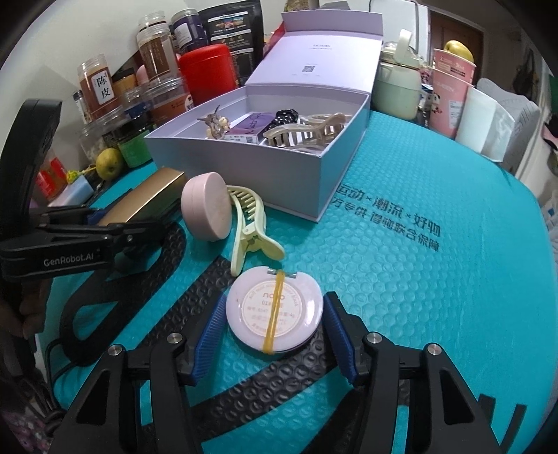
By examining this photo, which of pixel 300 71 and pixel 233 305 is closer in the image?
pixel 233 305

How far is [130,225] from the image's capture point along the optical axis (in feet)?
0.451

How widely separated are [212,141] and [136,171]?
201mm

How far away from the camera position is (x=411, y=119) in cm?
31.2

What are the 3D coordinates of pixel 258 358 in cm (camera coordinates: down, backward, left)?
(6.9, -11.0, 0.9)

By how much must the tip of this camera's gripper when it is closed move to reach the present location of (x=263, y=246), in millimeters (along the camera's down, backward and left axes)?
(-31, -16, 8)

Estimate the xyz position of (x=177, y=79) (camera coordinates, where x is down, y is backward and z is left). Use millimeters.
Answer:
(-257, -251, 157)

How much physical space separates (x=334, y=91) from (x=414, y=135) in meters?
0.140

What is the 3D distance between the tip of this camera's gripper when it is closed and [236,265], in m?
0.032

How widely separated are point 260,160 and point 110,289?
0.170 m

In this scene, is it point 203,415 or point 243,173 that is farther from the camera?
point 243,173

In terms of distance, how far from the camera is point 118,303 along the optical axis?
0.137 m

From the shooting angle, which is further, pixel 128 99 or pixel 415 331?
pixel 128 99

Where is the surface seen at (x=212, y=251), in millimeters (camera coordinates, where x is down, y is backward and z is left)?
(10, -161, 48)

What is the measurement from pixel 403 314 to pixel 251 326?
0.095 meters

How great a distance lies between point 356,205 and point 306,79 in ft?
0.812

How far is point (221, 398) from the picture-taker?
0.095m

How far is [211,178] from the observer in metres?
0.139

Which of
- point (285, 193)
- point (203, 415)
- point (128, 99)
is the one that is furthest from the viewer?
point (128, 99)

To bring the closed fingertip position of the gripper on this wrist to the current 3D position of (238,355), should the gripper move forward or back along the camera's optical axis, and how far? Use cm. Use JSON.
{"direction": "back", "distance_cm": 1.8}

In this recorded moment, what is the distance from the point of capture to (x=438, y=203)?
16.9cm

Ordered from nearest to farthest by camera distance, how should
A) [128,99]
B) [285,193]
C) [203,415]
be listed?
[203,415] → [285,193] → [128,99]

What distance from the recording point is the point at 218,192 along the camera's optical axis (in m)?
0.149

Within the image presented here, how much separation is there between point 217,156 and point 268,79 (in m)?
0.247

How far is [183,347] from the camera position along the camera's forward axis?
2.81 inches

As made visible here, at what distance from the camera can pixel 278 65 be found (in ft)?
0.991

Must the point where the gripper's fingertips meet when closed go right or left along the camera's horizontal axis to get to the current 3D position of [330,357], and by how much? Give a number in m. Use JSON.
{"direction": "right", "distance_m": 0.031}
